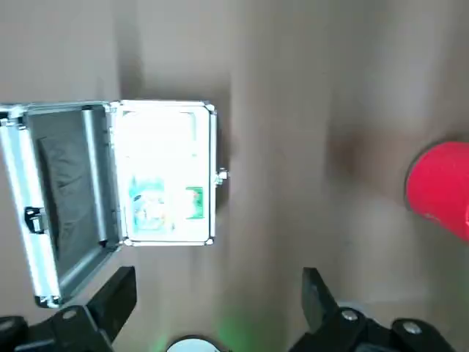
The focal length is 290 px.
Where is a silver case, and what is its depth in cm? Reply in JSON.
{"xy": [149, 177], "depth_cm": 50.4}
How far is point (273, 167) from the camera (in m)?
0.62
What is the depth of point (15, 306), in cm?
66.5
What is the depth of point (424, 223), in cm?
68.3
